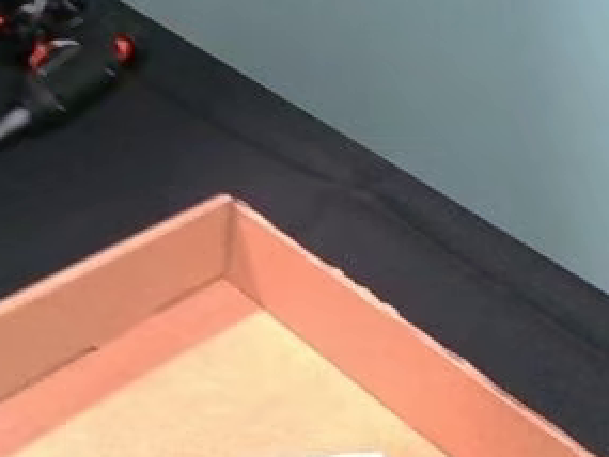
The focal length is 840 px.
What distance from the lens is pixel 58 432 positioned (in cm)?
27.5

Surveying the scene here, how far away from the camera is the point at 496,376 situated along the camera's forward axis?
0.330 m

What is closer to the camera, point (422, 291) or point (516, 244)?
point (422, 291)

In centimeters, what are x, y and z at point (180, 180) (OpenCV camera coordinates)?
(-5.9, -2.3, 39.7)

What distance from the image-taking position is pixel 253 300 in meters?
0.338

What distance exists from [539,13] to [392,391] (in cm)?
43.0

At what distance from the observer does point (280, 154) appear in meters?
0.422

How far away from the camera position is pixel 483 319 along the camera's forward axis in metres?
0.353

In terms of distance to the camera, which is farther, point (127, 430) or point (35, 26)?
point (35, 26)

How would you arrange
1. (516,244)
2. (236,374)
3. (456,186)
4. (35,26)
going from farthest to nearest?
(456,186) > (35,26) > (516,244) > (236,374)

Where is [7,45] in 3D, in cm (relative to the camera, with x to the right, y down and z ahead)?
(-16.9, -10.4, 47.0)

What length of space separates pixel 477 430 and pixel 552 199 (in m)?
0.452

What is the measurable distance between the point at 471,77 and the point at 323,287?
44.6 centimetres

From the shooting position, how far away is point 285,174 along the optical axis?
0.411 metres

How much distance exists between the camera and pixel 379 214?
395 millimetres

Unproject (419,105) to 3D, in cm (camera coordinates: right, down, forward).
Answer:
(10.0, -10.8, 75.9)

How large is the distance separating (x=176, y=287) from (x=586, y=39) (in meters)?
0.423

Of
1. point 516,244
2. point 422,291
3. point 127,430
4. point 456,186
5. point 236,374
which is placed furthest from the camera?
point 456,186

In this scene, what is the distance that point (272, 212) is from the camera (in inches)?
15.23

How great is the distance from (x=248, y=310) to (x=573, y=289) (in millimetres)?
144

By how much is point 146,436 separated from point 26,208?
0.136 m

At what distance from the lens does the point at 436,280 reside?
1.206 ft
